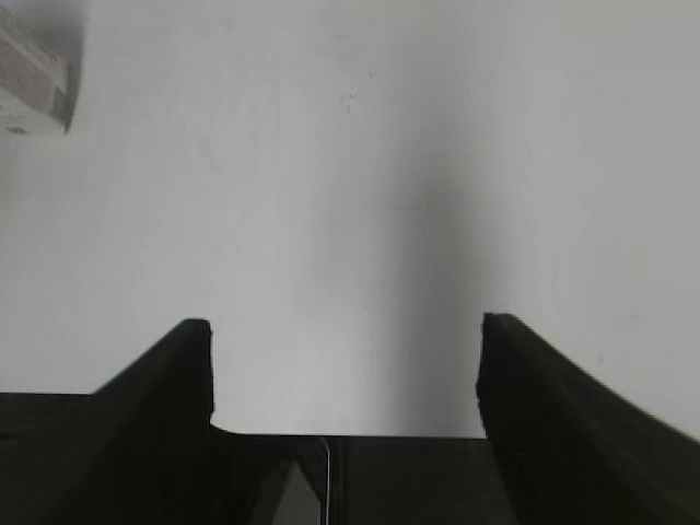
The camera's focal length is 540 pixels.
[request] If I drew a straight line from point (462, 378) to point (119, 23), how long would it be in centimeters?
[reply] 34.7cm.
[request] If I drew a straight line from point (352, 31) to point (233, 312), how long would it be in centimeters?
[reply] 21.5cm.
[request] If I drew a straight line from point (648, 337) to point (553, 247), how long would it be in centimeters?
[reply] 8.4cm.
